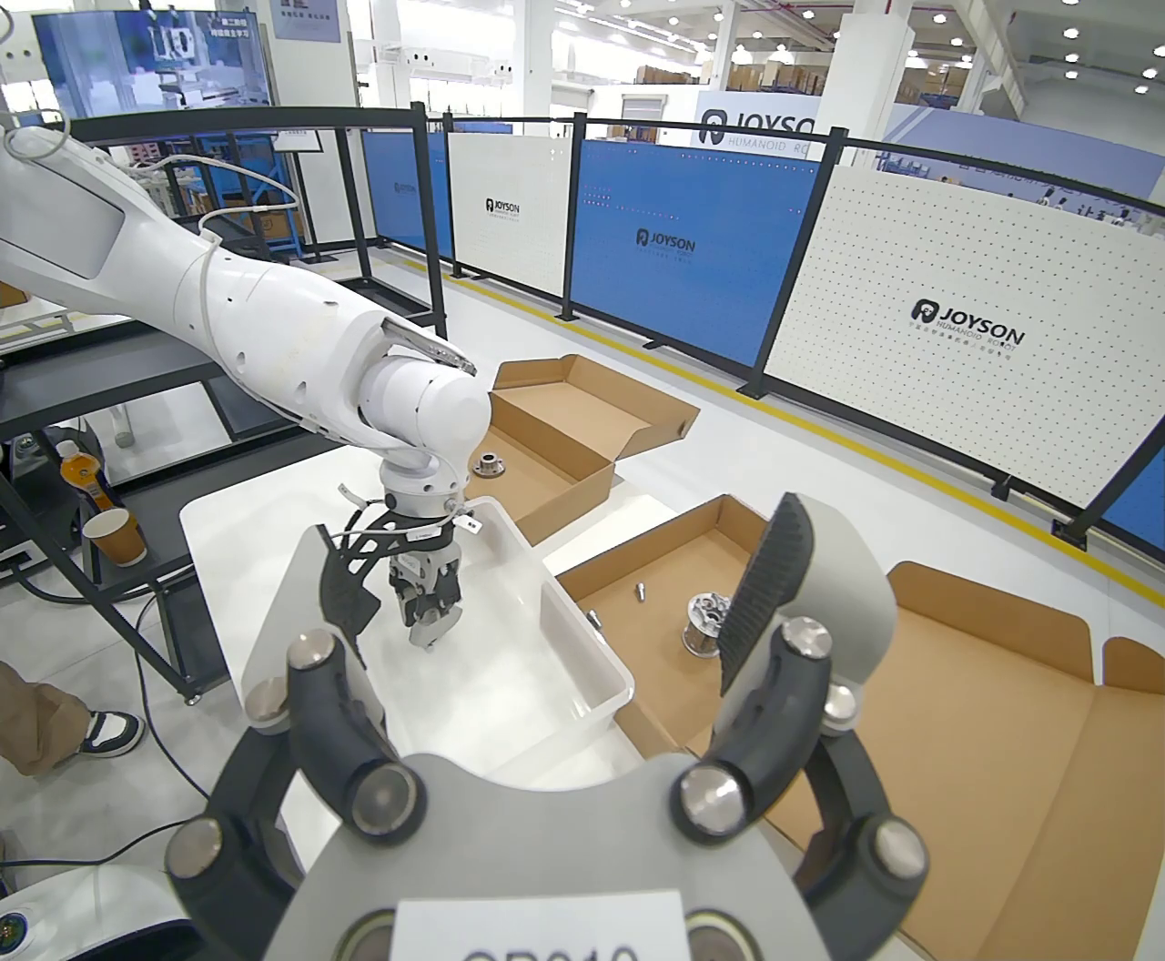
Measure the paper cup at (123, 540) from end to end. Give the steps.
Real size ≈ 10.7 cm
Edges: (98, 515), (143, 559)
Size in the image = √((143 - 98)² + (559 - 515)²) = 63 px
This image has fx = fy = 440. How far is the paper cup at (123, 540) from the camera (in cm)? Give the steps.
Distance = focal length · real size / size in the image = 440 · 10.7 / 63 = 74.7 cm
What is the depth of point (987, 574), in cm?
129.2
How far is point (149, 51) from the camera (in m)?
2.243
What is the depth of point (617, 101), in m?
3.557
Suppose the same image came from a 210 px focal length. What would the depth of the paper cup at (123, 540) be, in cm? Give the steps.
Distance = focal length · real size / size in the image = 210 · 10.7 / 63 = 35.7 cm
